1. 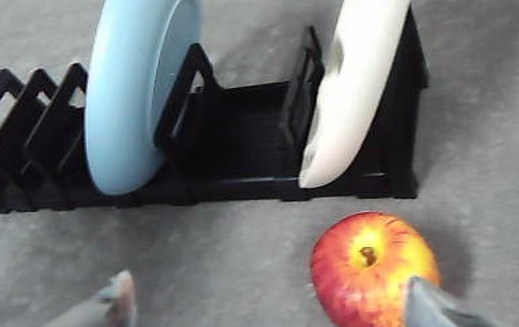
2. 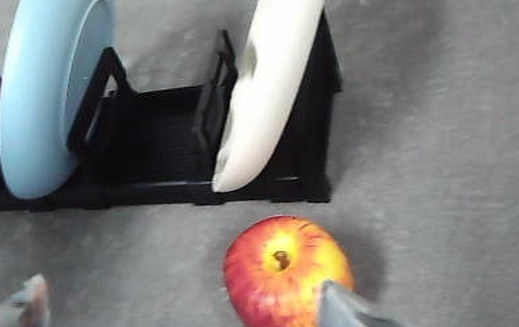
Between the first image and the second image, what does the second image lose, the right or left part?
left
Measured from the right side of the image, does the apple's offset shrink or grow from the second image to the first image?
shrink
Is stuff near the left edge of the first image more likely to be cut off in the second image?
yes
